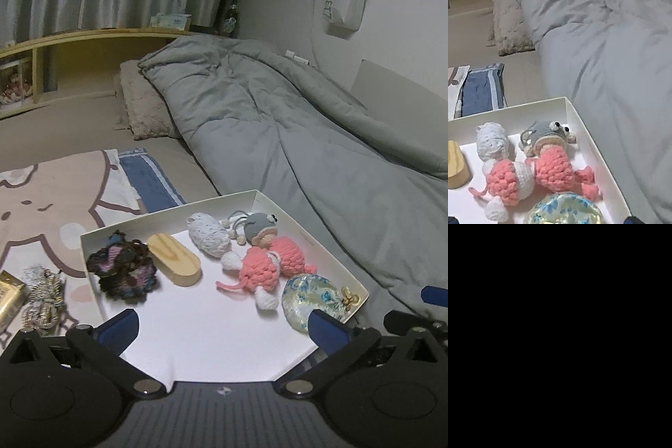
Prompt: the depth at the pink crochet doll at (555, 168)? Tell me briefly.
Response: Depth: 0.328 m.

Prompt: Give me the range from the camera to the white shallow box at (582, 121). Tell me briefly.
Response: It's 0.394 m away.

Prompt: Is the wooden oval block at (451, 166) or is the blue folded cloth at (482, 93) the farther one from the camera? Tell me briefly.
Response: the blue folded cloth

